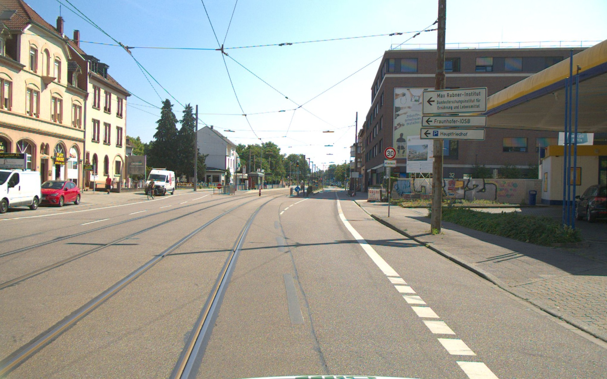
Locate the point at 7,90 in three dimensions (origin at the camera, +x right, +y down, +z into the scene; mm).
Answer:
(-22124, -6703, 37545)

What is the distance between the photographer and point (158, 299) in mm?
6509

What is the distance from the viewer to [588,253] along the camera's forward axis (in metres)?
11.5

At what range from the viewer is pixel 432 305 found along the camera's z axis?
674 centimetres

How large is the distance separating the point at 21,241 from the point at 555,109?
2209cm

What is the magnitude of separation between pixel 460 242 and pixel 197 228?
8349 millimetres

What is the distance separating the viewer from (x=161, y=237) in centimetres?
1375

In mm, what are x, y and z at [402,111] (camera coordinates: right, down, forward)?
(11616, -8912, 63245)

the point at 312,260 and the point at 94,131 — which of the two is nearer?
the point at 312,260

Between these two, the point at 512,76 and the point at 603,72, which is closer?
the point at 603,72

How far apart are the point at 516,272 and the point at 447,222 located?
11.8 m

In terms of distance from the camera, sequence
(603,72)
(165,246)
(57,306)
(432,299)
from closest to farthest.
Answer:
(57,306) < (432,299) < (165,246) < (603,72)

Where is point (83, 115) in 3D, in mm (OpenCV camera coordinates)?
(-22177, -6702, 50330)

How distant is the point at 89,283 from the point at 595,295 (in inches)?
296

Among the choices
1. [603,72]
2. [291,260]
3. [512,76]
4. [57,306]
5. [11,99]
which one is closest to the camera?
[57,306]

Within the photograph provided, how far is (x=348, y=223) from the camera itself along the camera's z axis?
21.1 metres

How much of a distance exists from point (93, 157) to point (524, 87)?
45189 mm

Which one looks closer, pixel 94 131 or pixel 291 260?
pixel 291 260

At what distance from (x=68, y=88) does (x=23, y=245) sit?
3969cm

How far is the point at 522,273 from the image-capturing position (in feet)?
31.3

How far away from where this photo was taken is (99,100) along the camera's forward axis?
179ft

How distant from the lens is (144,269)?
8.77 m

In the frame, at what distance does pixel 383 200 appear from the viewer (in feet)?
154
